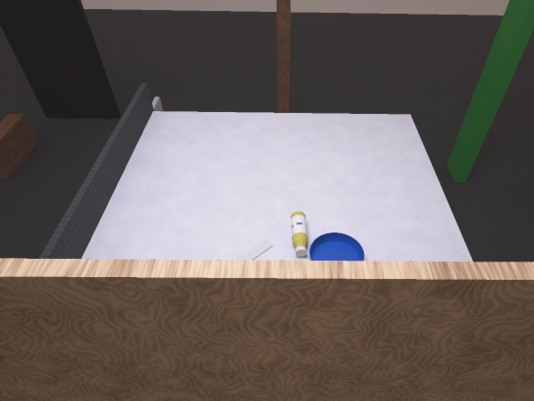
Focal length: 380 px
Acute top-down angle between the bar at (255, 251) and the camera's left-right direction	42°
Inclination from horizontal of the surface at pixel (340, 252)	0°
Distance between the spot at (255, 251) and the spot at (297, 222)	15 cm
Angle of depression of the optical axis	43°
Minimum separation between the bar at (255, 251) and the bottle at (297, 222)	6 cm
